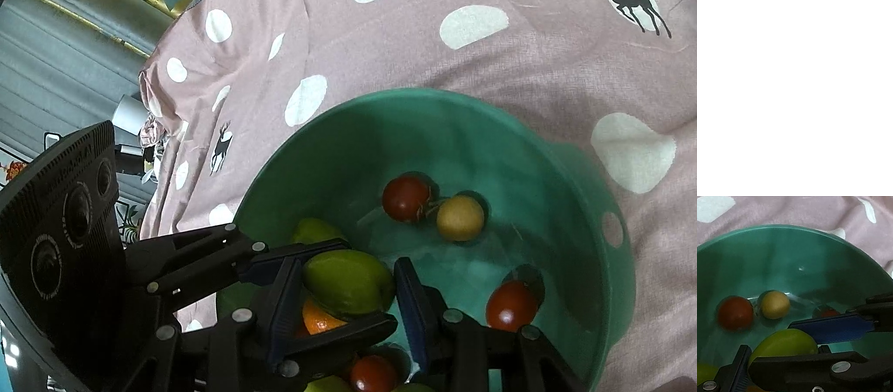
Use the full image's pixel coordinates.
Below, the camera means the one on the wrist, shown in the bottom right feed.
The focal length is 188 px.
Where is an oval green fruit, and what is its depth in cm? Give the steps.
Location: (784, 344)
Endpoints: (755, 349), (813, 339)
Apparent span = √((813 − 755)² + (349 − 339)²) = 59 px
True span ≈ 3.4 cm
Distance = focal length × true span / apparent span = 188 × 3.4 / 59 = 10.8 cm
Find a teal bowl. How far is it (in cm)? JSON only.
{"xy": [756, 263], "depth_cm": 15.4}
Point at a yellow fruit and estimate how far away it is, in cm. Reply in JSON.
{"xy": [774, 305], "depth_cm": 16.8}
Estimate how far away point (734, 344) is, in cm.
16.1
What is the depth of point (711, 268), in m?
0.128
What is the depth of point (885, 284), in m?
0.142
